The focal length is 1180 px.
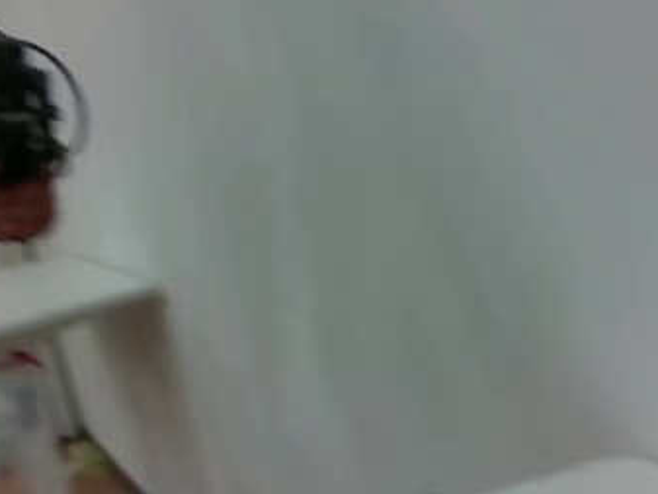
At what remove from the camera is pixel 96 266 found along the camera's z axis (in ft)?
8.222

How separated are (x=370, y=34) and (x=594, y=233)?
0.338 m

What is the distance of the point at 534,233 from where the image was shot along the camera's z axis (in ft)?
3.113

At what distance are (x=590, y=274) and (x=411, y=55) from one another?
27.3 centimetres

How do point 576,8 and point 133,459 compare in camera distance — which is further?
point 133,459

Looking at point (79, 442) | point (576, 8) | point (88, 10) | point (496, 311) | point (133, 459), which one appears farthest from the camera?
point (79, 442)

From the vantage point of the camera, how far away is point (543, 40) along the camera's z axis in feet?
2.863

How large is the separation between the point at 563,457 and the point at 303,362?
0.559m

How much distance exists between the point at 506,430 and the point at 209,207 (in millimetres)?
746

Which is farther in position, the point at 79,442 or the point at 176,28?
the point at 79,442

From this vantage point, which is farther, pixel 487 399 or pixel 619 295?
pixel 487 399

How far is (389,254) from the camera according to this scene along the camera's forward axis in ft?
3.916

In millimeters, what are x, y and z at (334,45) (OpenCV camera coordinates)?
(6, -200, 1181)

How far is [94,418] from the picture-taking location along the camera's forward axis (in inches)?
121.84

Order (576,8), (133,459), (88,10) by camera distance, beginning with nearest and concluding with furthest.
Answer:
1. (576,8)
2. (88,10)
3. (133,459)

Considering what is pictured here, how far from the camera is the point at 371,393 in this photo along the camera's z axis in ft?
4.363

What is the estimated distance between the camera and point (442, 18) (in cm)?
98.9

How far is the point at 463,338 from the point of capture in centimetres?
109.9

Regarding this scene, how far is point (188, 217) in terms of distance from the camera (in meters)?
1.805

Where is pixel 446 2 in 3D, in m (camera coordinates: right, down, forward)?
(0.096, -0.199, 0.977)

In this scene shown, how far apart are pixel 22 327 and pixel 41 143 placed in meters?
1.200

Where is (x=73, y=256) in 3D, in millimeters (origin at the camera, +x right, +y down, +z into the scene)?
(-573, 22, 2638)

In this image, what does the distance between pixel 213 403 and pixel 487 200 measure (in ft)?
3.467
